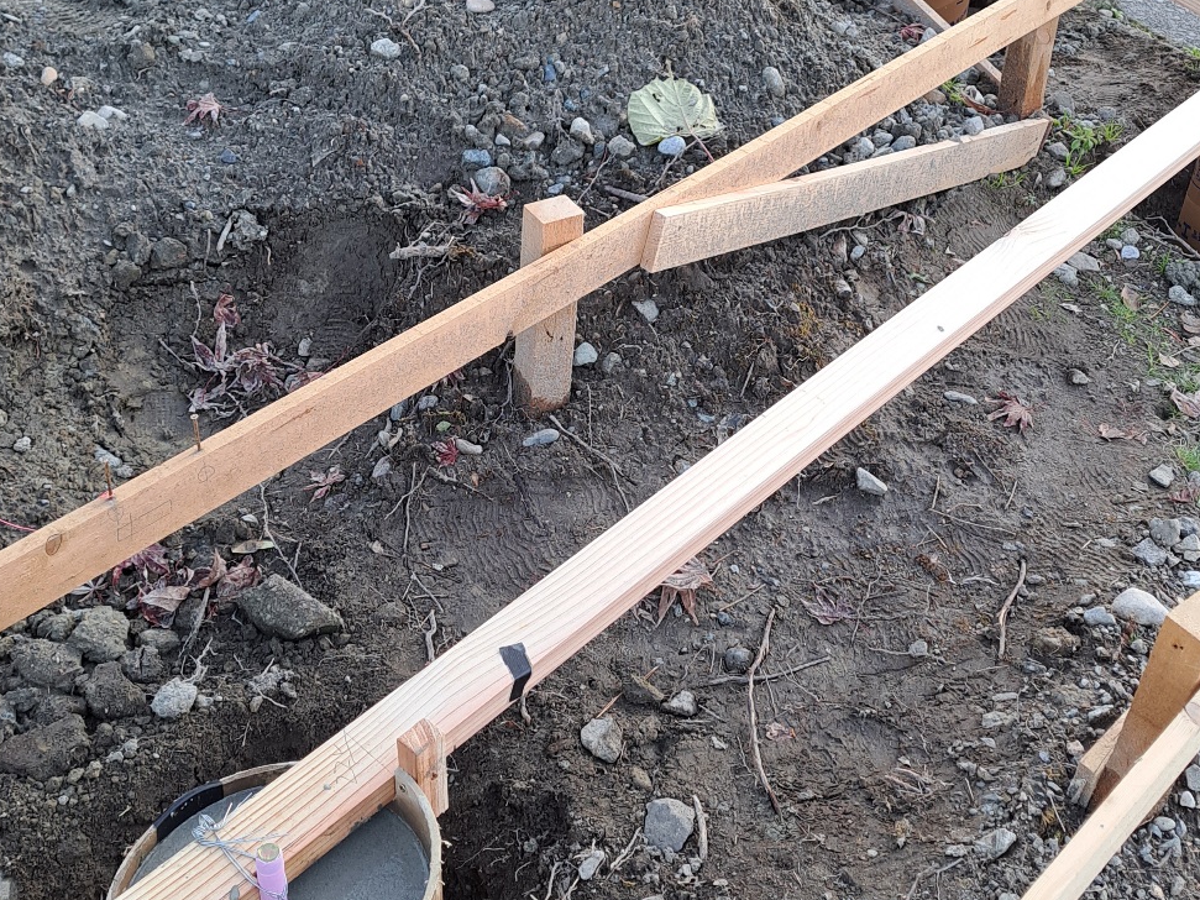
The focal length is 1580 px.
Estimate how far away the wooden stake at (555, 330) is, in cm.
223.8
